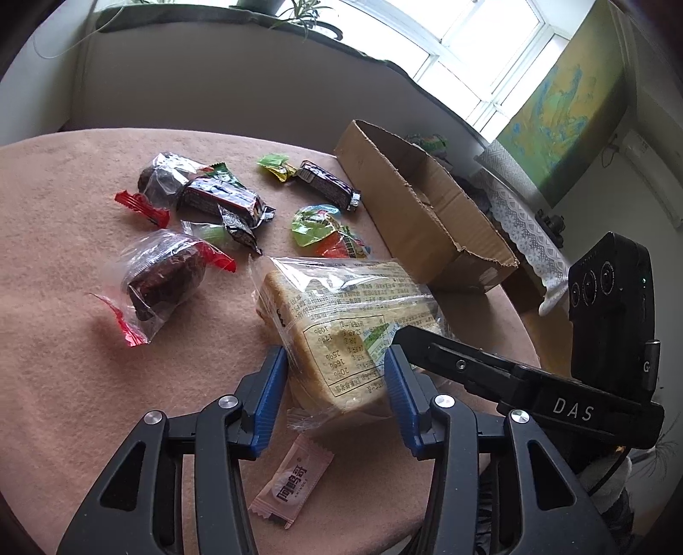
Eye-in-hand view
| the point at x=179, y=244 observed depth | 11.6 centimetres. |
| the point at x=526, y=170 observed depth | 113.5 centimetres. |
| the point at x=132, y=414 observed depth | 8.3 centimetres. |
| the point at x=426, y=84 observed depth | 133.5 centimetres. |
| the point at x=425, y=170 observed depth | 40.4 centimetres. |
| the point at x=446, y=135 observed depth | 87.7 centimetres. |
